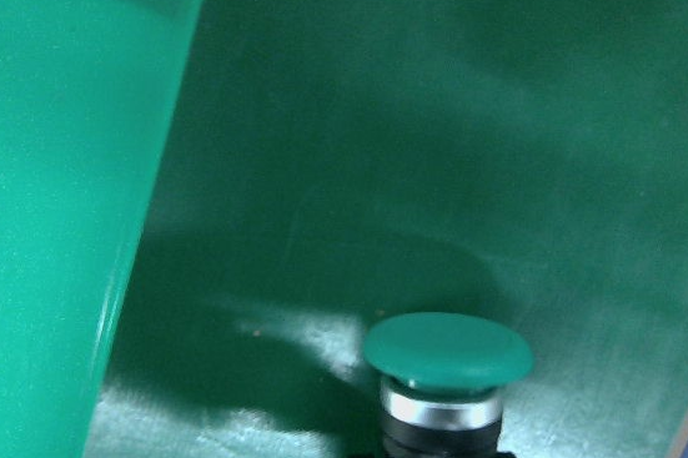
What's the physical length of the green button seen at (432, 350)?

39 mm.

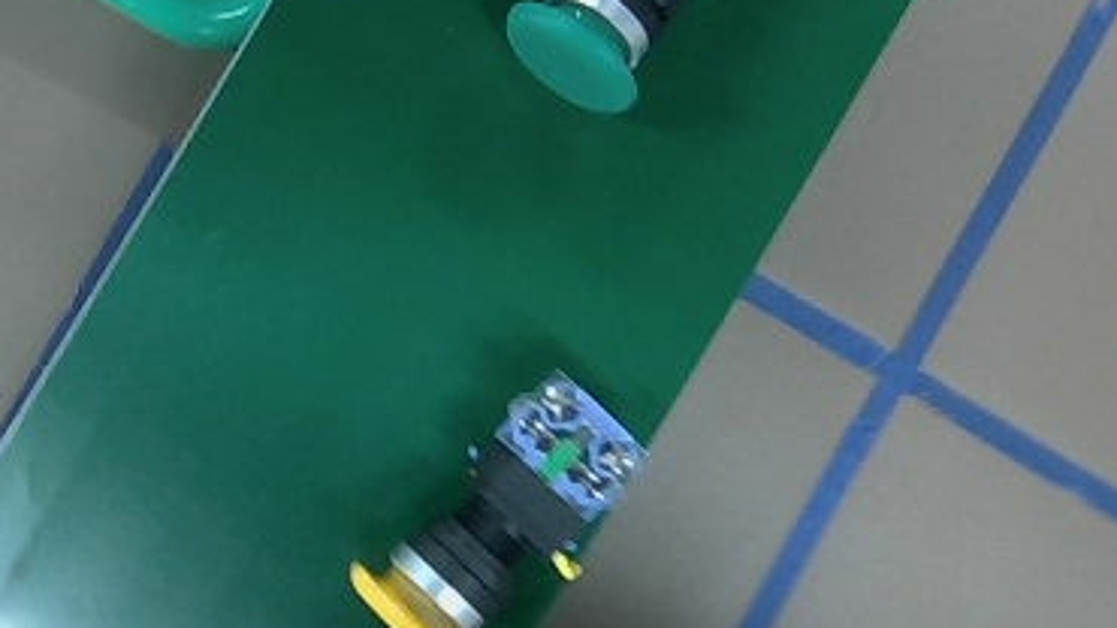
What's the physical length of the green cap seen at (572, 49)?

38 mm.

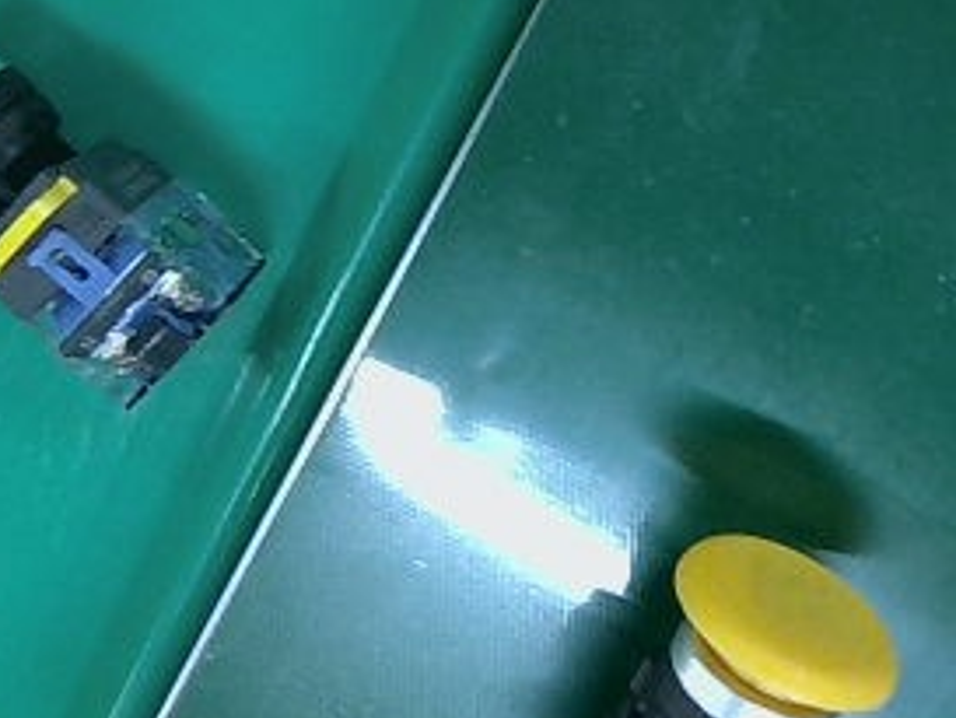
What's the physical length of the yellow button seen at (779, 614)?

37 mm.

